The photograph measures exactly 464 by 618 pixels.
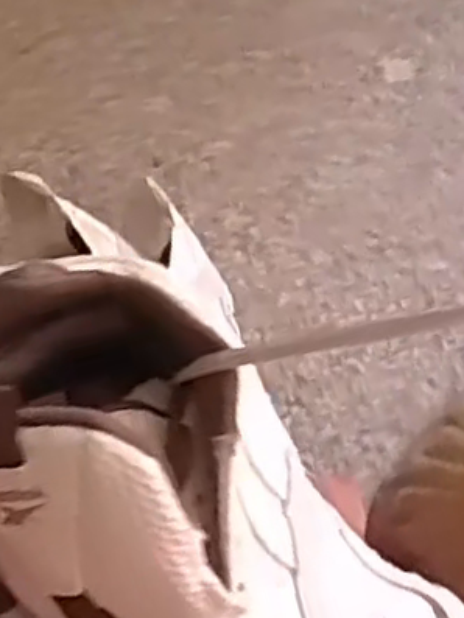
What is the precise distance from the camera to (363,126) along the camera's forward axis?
3.376ft

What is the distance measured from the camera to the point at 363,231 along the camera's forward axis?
3.256 ft

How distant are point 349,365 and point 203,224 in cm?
21.1

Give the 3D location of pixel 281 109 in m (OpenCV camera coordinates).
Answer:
(0.053, -0.209, 1.050)

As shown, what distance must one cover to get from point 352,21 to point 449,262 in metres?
0.308

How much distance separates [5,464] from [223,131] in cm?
79.0

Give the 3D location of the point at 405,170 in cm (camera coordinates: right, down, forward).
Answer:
(17.8, -14.2, 100.8)

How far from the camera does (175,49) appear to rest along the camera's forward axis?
110.6cm

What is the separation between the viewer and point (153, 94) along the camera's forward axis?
3.563ft

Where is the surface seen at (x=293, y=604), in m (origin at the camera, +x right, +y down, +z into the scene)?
(0.023, 0.109, 0.369)

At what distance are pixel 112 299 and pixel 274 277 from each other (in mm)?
621

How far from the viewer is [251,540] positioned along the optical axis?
0.363 metres

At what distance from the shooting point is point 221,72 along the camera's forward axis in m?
1.081

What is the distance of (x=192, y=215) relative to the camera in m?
1.016

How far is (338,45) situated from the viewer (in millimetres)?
1073

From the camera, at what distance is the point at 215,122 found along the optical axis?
1057 millimetres
